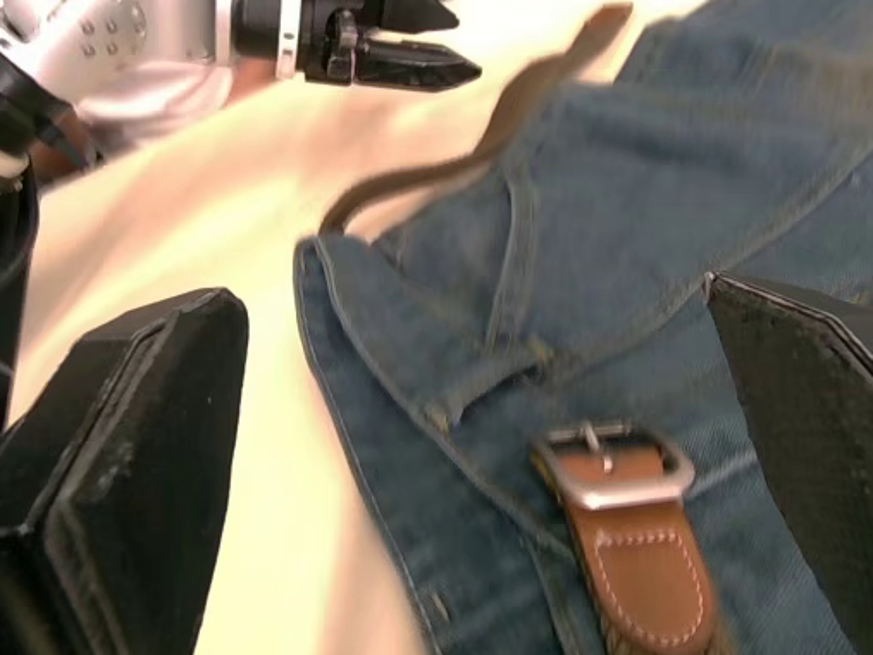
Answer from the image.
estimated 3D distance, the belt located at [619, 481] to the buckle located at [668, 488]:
13 mm.
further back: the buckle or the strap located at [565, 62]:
The strap.
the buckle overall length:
42 mm.
